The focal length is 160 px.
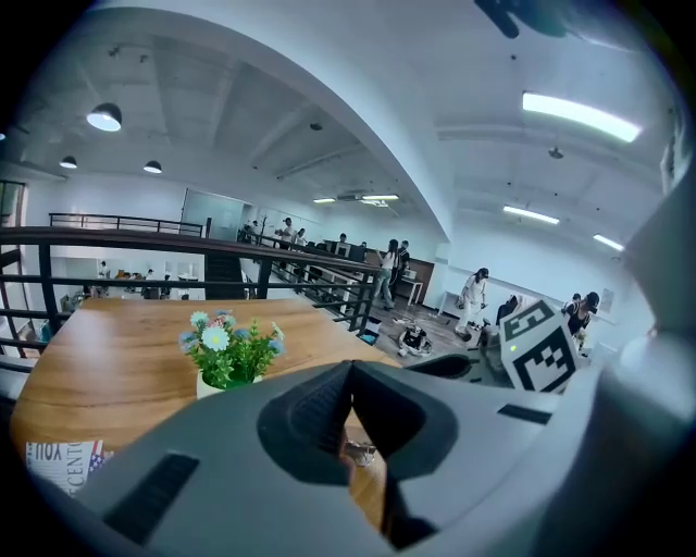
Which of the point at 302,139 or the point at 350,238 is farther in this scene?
the point at 350,238

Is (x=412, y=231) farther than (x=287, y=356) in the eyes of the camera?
Yes

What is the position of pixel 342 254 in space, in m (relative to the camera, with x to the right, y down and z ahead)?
(-0.103, -0.429, 2.792)

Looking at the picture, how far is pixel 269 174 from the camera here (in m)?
5.116

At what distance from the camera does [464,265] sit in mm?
3911

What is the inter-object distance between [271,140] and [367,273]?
172.20 inches

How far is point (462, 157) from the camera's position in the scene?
7.435 ft

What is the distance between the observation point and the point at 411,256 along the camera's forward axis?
4.813 m

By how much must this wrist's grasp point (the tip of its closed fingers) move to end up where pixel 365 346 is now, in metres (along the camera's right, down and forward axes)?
(0.060, 0.202, 0.481)

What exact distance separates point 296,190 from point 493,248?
266.22 inches

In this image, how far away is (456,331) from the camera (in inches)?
122.64

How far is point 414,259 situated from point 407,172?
3.647m

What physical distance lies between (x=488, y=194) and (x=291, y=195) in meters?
6.282

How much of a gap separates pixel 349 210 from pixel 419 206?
376.6 cm

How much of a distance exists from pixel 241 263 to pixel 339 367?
20.751ft

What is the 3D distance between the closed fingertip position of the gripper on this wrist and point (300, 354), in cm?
41.0

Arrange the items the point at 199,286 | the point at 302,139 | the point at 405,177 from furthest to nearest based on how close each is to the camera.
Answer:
the point at 302,139
the point at 405,177
the point at 199,286

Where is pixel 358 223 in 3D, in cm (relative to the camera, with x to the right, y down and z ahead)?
(36.4, -195.9, 561.3)

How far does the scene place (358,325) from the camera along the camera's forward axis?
206.8cm

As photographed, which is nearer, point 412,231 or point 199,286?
point 199,286

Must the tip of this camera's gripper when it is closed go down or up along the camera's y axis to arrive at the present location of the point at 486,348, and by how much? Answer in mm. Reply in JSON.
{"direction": "down", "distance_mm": 28}

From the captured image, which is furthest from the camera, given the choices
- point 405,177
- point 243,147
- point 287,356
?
point 243,147

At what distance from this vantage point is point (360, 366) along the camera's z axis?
97 mm

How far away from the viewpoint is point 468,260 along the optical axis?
12.629 ft

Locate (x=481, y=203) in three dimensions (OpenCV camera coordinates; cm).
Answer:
(352.9, -199.2, 342.4)

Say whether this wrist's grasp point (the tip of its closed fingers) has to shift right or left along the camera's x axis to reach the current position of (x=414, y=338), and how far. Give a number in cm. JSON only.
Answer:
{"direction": "right", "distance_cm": 98.0}

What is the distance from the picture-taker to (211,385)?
182mm
